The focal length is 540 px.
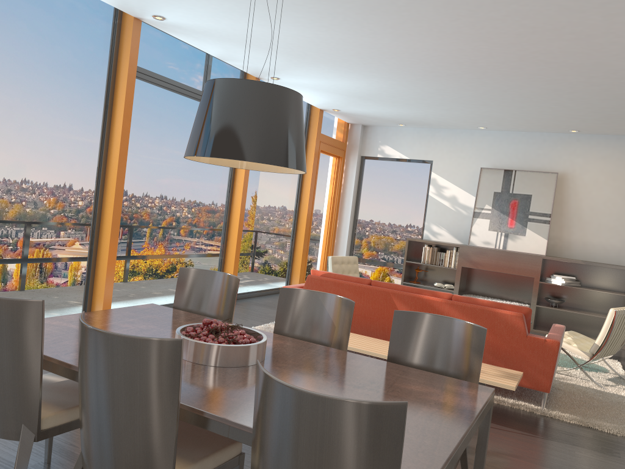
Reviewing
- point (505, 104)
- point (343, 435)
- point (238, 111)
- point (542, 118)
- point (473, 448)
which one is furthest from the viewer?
point (542, 118)

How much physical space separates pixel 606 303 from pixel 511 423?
5.08 metres

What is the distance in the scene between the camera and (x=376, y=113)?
897 cm

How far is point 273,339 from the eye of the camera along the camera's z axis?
295 centimetres

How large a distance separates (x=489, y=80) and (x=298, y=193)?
392 cm

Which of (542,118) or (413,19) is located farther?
(542,118)

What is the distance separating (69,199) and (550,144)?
7259 mm

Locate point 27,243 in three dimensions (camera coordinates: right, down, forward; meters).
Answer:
(-2.60, 0.13, 4.92)

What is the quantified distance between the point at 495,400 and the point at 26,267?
432 centimetres

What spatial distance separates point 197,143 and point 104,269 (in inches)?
146

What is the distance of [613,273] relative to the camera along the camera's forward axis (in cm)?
822

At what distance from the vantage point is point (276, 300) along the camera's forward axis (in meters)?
8.31

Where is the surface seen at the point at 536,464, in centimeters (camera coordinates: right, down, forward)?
(142, 149, 345)

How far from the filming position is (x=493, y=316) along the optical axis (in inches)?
177

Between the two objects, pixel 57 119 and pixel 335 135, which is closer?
pixel 57 119

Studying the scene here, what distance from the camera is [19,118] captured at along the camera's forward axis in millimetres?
4711

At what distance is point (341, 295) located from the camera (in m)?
5.16

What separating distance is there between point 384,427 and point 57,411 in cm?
153

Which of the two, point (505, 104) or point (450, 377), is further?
point (505, 104)

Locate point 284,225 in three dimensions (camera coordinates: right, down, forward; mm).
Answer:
(-460, -68, 8972)

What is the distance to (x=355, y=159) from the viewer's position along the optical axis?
10233 mm

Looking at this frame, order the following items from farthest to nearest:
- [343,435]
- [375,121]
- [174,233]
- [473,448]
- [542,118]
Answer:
[375,121], [542,118], [174,233], [473,448], [343,435]

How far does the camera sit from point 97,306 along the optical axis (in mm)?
5569
